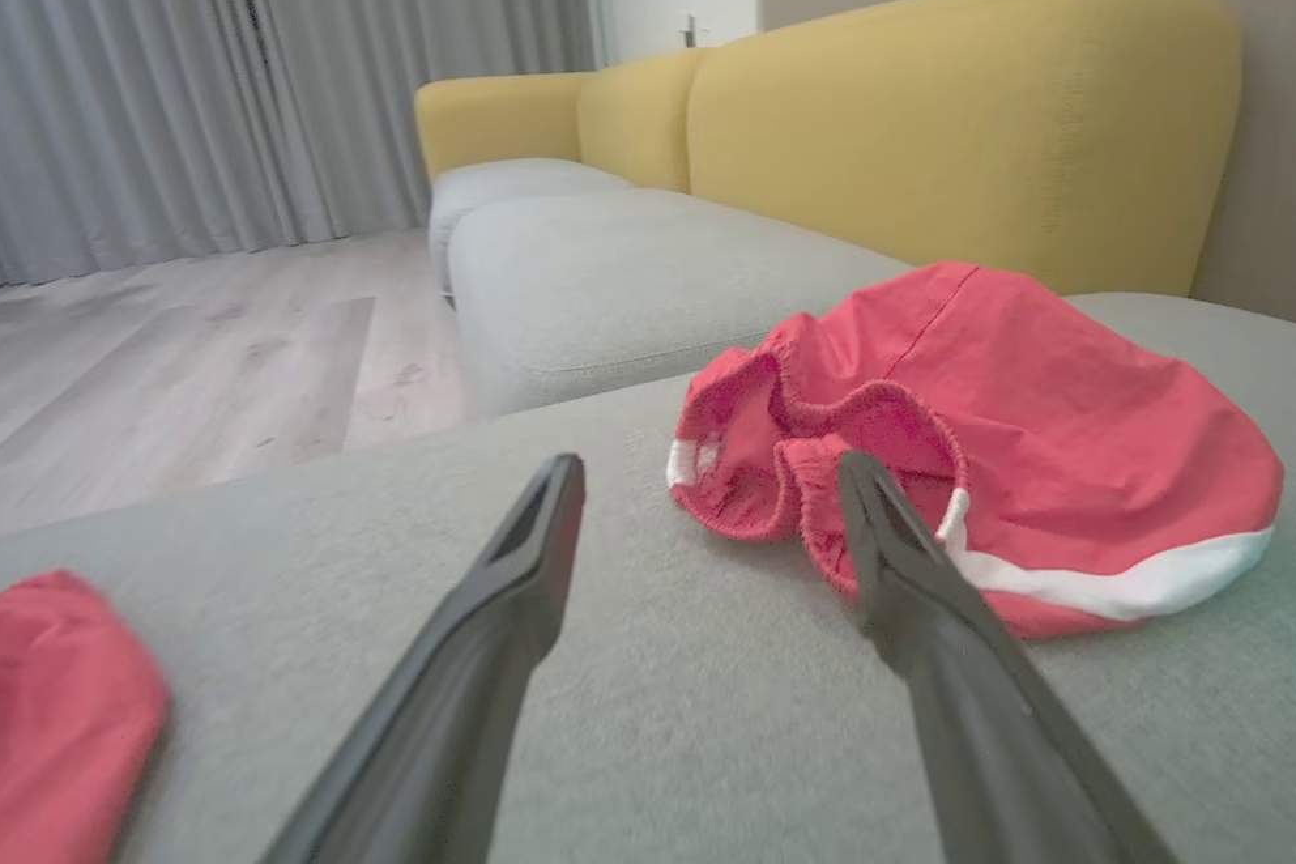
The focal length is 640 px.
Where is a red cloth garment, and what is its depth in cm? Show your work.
Position in the image: (1081, 463)
Opposite edges: (693, 381), (1274, 512)
Span in pixels = √((1274 − 693)² + (512 − 381)²) = 596 px
Real span ≈ 22.8 cm
Depth = focal length × real span ÷ span in pixels = 640 × 22.8 ÷ 596 = 24.5 cm
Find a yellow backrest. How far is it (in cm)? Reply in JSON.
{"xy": [983, 123], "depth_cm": 74.9}
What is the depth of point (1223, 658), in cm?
21.1
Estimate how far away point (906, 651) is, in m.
0.083
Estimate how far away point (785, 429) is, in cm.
26.5
